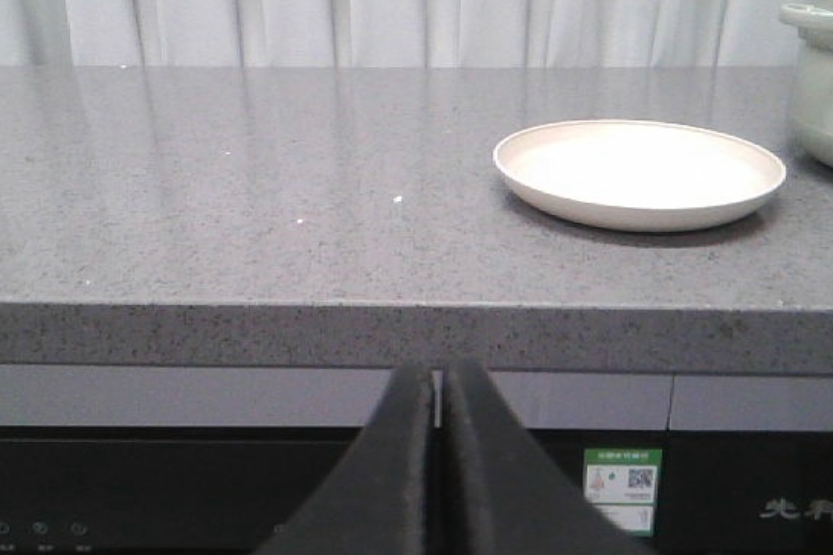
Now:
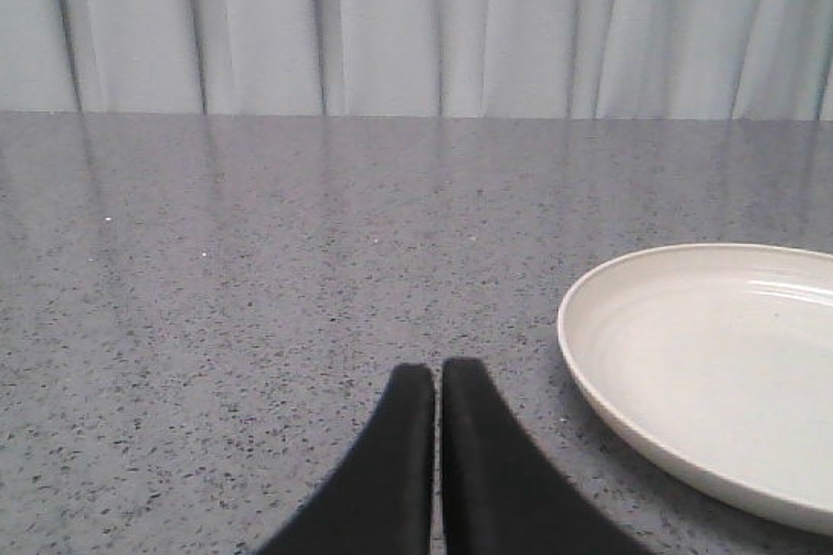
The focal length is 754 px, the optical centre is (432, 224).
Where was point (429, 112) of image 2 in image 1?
[417, 63]
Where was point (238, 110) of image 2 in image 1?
[269, 66]
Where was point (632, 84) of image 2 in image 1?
[573, 40]
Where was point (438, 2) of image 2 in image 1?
out of view
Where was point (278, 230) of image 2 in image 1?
[313, 131]
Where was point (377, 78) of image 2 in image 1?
[377, 38]
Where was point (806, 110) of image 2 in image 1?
[707, 59]
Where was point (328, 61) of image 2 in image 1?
[339, 26]
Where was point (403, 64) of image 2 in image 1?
[397, 27]
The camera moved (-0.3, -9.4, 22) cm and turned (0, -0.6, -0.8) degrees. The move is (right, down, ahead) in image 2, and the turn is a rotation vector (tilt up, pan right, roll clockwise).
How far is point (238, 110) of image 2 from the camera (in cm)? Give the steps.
In image 1: (269, 66)
Lens distortion: small
Without the rotation = (269, 66) rotated by (0, 0.6, 0.8) degrees = (279, 64)
Parallax in y = 64 − 110 = -46 px
Pixels from centre = 64 − 224 = -160 px
Depth = (focal length × move down − pixels from centre × move ahead) ÷ parallax = (754 × (-9.4) − (-160) × 22) ÷ (-46) = (-7087.6 − (-3520)) ÷ (-46) = -3567.6 ÷ (-46) = 77.6 cm
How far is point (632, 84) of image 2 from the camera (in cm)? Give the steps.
In image 1: (573, 40)
Lens distortion: small
Without the rotation = (573, 40) rotated by (0, 0.6, 0.8) degrees = (584, 42)
Parallax in x = 584 − 632 = -48 px
Pixels from centre = 584 − 432 = 152 px
Depth = (focal length × move right − pixels from centre × move ahead) ÷ parallax = (754 × (-0.3) − 152 × 22) ÷ (-48) = (-226.2 − 3344) ÷ (-48) = -3570.2 ÷ (-48) = 74.4 cm
